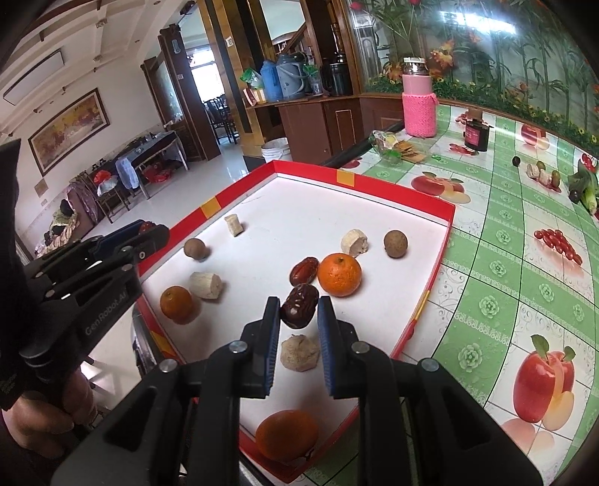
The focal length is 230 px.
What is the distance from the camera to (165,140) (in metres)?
2.824

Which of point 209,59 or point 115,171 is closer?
point 115,171

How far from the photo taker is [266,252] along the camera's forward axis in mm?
226

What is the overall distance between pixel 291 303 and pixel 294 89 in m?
1.616

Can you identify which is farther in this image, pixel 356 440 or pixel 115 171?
pixel 115 171

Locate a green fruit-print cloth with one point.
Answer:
(532,261)

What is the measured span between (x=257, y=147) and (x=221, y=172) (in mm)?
831

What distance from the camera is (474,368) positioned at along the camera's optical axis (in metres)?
0.106

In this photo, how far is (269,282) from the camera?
0.198 metres

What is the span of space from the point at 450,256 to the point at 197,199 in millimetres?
2453

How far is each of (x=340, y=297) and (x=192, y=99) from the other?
12.448 ft

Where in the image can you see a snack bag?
(393, 146)

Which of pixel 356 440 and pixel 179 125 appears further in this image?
pixel 179 125

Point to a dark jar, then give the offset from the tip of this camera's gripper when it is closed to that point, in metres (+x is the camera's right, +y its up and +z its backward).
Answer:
(476, 135), offset (0.362, 0.261, -0.190)

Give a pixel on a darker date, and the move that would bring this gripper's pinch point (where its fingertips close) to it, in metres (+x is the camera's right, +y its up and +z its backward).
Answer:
(300, 305), offset (0.000, 0.006, 0.015)

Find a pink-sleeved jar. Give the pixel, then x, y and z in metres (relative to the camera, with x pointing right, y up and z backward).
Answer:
(418, 104), at (0.254, 0.297, -0.364)

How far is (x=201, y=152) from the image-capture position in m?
3.289

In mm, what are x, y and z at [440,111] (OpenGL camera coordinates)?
(391, 370, -458)

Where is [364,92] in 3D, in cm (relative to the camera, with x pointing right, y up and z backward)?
(42.5, 98.2, -117.8)

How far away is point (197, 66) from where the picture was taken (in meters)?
3.355

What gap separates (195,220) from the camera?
0.877 feet

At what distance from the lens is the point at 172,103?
3188 mm
